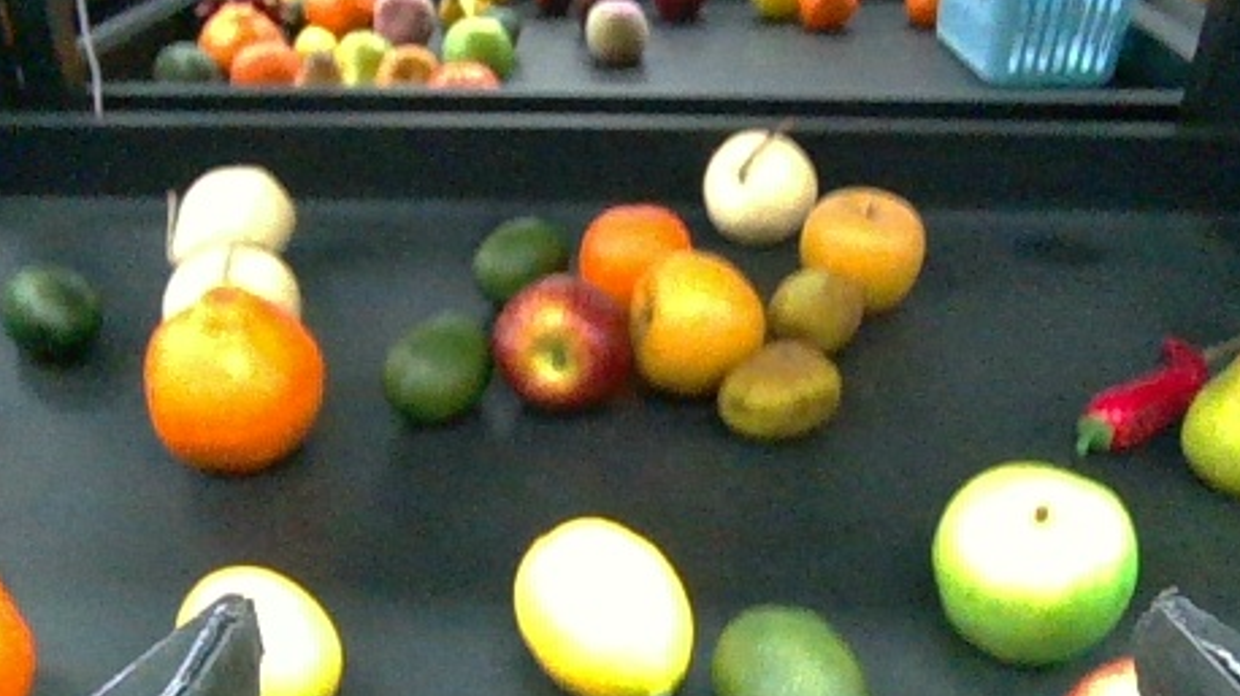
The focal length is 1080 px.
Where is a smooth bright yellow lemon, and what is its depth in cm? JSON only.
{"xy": [602, 610], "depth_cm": 44.6}
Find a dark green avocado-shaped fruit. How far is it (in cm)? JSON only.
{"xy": [791, 691], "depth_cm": 41.6}
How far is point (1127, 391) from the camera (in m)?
0.635
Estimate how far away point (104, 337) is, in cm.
76.0
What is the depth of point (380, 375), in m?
0.719
